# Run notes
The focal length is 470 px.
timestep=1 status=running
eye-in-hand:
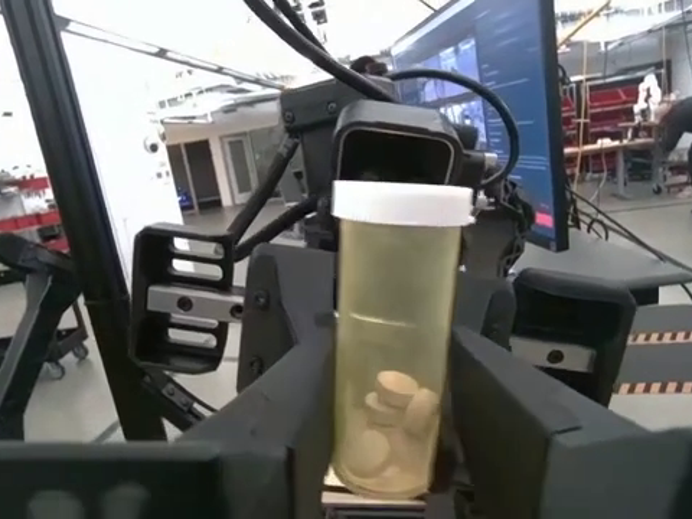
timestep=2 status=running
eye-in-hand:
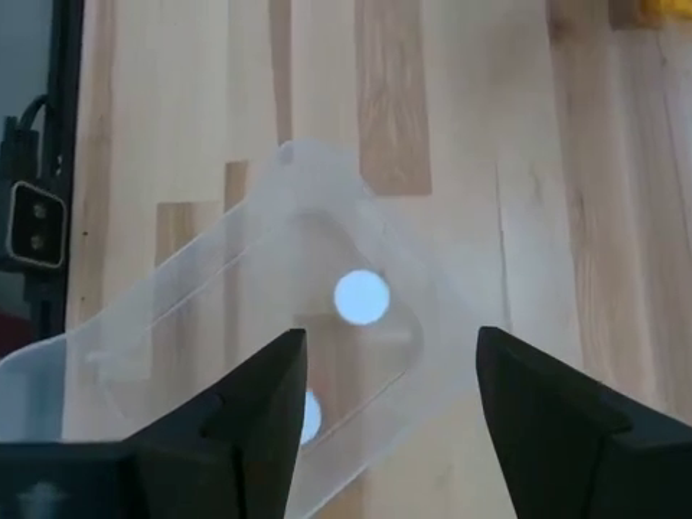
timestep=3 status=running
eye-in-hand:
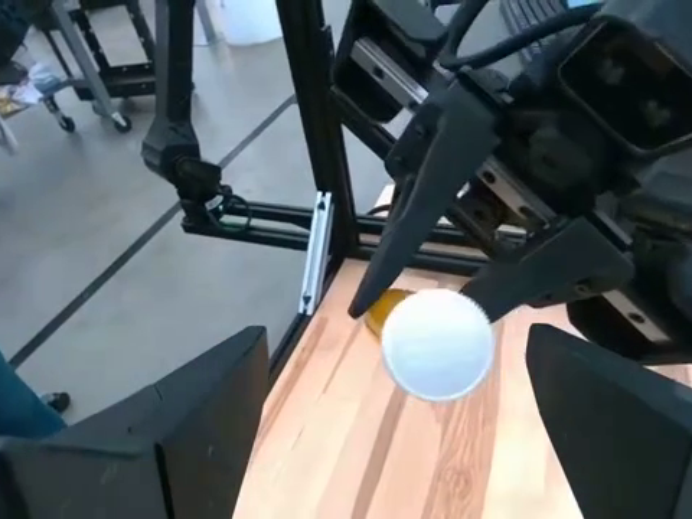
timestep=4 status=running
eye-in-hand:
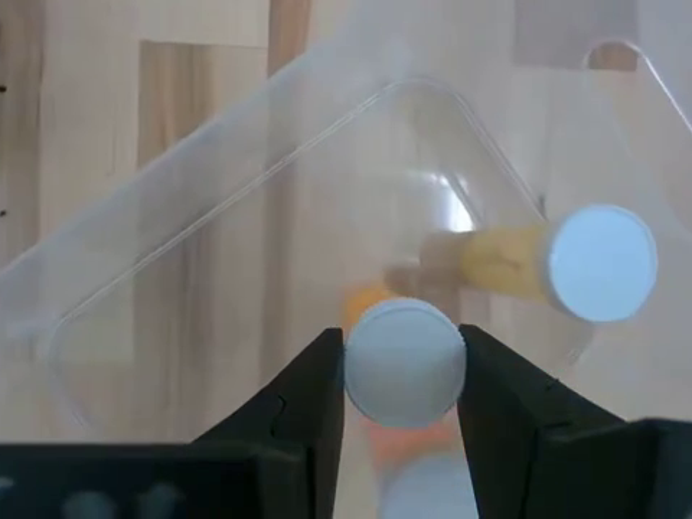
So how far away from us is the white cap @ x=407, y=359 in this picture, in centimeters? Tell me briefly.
9.4 cm, roughly.

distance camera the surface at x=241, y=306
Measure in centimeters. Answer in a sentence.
The surface at x=241, y=306 sits about 16.6 cm away.

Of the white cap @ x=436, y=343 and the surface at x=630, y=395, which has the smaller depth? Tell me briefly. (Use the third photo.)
the surface at x=630, y=395

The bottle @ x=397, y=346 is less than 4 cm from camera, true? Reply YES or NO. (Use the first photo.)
NO

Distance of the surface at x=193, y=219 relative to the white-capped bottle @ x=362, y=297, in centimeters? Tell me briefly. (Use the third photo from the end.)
About 13.7 cm apart.

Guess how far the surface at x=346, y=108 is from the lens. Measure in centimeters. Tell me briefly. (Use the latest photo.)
Depth: 16.4 cm.

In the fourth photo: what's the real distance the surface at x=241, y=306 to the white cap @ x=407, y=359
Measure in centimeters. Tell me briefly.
roughly 8.7 cm

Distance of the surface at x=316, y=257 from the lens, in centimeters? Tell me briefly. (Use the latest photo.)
Close to 16.6 cm.

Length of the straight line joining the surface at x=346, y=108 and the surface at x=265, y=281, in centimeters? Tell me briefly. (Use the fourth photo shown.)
6.7 cm or so.

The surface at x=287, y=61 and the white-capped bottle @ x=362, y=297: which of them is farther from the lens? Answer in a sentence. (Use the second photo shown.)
The surface at x=287, y=61 is deeper.

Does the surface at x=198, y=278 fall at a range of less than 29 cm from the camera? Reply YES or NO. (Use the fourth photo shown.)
YES

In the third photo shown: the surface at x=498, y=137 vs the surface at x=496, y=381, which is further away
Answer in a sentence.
That's the surface at x=496, y=381.

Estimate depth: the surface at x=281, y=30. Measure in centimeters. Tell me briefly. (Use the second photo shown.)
Approximately 32.1 cm.

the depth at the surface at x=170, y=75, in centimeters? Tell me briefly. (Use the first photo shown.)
Maybe 442.0 cm.

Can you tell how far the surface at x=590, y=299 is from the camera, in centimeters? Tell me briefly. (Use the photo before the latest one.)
Roughly 20.6 cm.

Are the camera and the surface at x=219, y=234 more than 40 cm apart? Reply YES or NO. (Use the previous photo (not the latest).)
YES

